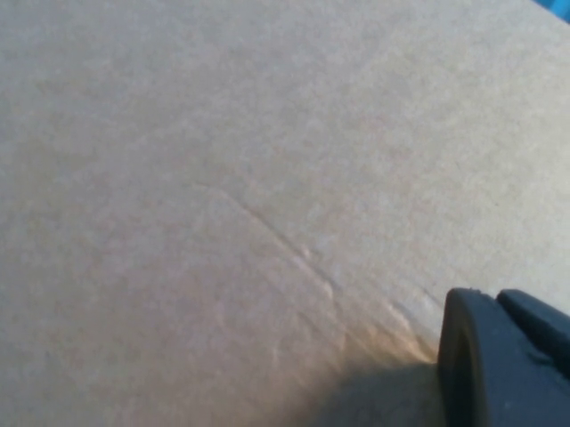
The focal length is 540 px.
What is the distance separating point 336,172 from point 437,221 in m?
0.033

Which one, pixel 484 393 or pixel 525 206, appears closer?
pixel 484 393

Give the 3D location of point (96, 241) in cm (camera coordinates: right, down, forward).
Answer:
(-4.7, 0.6, 13.4)

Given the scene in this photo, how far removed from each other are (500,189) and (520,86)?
0.052 metres

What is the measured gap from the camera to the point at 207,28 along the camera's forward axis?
184mm

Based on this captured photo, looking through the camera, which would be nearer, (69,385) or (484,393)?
(484,393)

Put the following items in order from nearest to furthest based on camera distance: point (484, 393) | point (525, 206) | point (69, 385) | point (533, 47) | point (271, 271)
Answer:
point (484, 393) < point (69, 385) < point (271, 271) < point (525, 206) < point (533, 47)

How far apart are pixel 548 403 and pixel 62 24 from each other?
0.551ft

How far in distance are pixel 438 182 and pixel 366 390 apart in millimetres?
70

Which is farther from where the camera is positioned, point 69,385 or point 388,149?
point 388,149

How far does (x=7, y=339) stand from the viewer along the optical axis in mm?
117

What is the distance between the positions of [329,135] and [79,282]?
84 mm

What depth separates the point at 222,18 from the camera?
0.189 m

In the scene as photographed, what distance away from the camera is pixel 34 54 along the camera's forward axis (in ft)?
0.535

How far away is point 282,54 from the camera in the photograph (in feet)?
0.605

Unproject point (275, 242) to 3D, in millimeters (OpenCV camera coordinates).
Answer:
(-3, 6, 143)

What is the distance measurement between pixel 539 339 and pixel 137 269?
0.088 metres

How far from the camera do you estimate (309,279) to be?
13.9 centimetres

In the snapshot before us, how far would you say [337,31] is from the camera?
0.644 ft

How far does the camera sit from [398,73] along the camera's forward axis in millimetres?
190

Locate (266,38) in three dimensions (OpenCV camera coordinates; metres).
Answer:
(-0.007, -0.062, 0.187)

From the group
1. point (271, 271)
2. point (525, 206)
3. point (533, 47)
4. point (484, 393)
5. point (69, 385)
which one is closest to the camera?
point (484, 393)

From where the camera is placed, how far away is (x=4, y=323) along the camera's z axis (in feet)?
0.391
